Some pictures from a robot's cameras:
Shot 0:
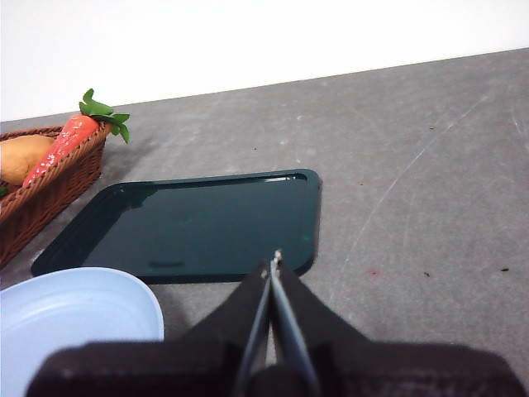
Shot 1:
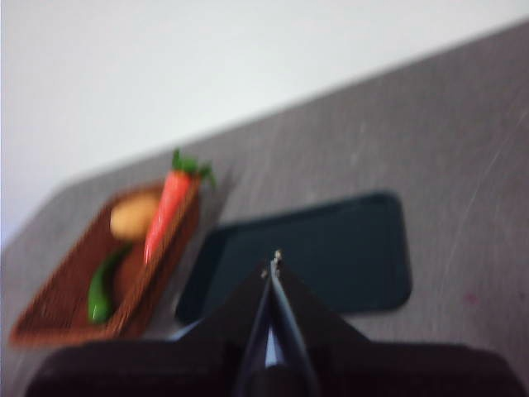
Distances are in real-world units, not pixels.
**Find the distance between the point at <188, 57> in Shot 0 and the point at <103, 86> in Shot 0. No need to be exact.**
200 mm

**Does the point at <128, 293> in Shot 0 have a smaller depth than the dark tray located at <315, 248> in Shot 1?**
Yes

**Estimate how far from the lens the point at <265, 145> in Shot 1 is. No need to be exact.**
690 mm

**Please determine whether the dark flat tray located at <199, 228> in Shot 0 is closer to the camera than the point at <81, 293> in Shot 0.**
No

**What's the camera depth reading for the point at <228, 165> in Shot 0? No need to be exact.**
478 mm

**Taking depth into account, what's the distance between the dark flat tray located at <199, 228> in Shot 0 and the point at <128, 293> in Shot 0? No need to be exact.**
100 mm

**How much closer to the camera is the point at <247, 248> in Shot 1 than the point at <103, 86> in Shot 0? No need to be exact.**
299 mm

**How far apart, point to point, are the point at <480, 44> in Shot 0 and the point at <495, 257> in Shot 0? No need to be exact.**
533 mm

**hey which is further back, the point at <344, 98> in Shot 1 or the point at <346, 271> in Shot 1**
The point at <344, 98> in Shot 1

